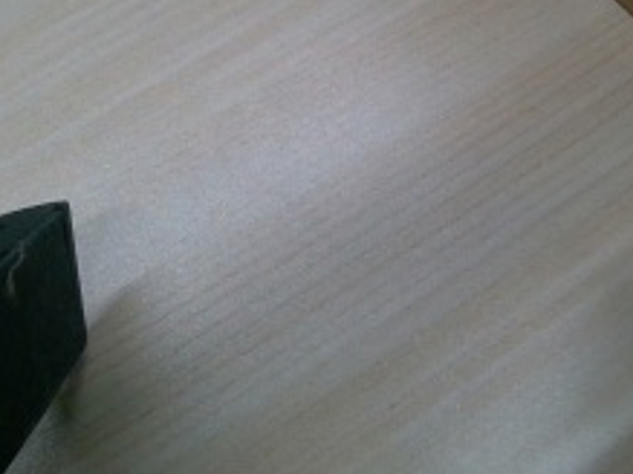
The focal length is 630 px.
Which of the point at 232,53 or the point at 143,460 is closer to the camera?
the point at 143,460

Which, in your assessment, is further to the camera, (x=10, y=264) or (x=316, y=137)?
(x=316, y=137)

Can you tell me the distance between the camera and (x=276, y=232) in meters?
0.10

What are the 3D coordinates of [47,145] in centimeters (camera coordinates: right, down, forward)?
(-4.9, -1.7, 11.3)

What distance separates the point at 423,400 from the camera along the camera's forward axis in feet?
0.31

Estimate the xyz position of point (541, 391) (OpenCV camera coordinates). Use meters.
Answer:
(0.034, 0.023, 0.094)

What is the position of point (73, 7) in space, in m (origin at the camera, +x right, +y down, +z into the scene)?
(-0.050, -0.047, 0.125)

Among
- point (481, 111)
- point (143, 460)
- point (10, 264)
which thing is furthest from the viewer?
point (481, 111)

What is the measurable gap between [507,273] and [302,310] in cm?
3.4

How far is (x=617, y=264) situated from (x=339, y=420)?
0.05m

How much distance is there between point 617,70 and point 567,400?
0.06m

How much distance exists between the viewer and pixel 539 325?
0.321 ft

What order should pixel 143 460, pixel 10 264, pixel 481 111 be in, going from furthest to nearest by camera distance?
pixel 481 111 → pixel 143 460 → pixel 10 264

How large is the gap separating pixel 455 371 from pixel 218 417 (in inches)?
1.42

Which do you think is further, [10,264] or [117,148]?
[117,148]

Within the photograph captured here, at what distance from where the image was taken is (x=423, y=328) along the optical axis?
9.8 centimetres

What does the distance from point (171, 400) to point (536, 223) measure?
0.07 metres

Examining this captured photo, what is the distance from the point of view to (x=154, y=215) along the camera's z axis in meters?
0.11

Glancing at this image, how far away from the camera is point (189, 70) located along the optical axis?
0.12 metres

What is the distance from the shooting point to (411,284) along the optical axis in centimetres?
10.1

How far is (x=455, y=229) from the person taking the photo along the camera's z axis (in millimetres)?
104

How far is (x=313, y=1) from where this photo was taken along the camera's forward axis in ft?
0.41

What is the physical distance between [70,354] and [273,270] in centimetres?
3.2
